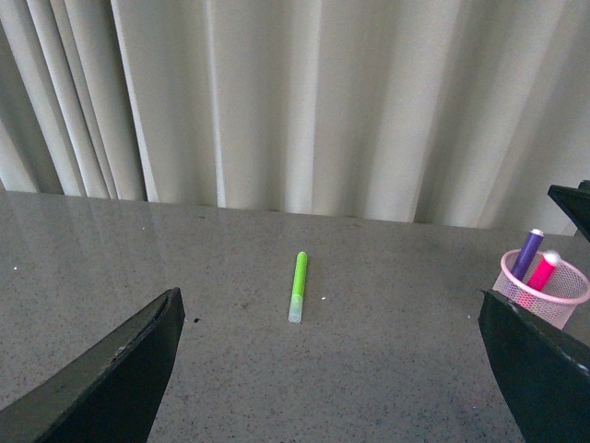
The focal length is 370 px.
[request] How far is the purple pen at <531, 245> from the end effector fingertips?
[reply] 0.406 meters
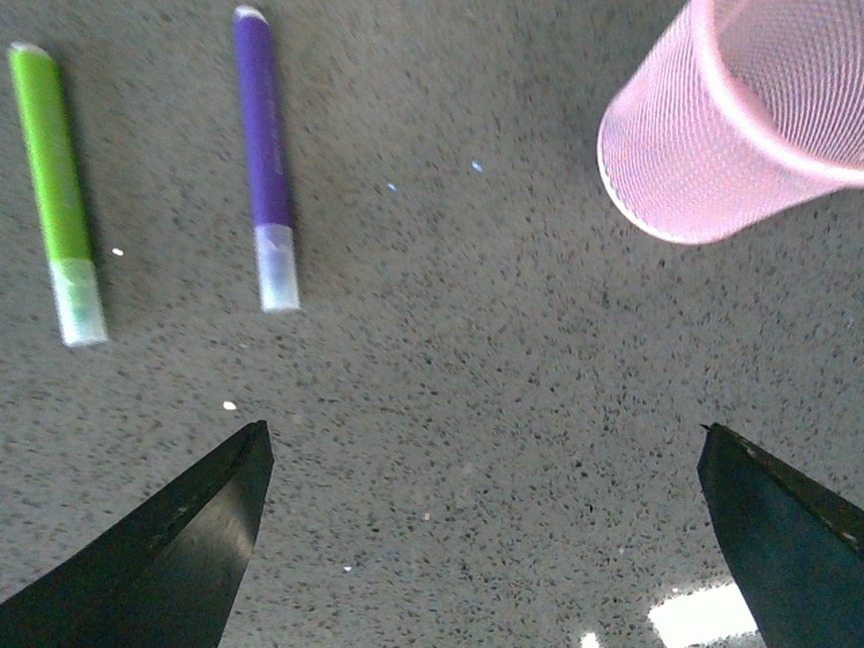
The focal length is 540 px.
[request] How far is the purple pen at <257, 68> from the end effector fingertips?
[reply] 0.197 meters
